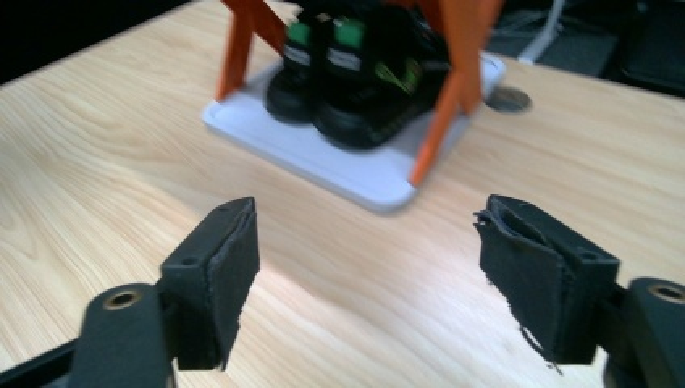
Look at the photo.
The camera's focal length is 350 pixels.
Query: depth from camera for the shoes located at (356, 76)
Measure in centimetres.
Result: 28.8
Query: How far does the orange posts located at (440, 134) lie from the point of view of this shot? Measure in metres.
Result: 0.270
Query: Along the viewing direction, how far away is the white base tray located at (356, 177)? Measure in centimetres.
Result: 29.5
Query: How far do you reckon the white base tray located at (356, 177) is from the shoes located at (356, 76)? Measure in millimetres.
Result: 82
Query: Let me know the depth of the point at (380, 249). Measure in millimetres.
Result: 260
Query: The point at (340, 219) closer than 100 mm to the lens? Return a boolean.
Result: false
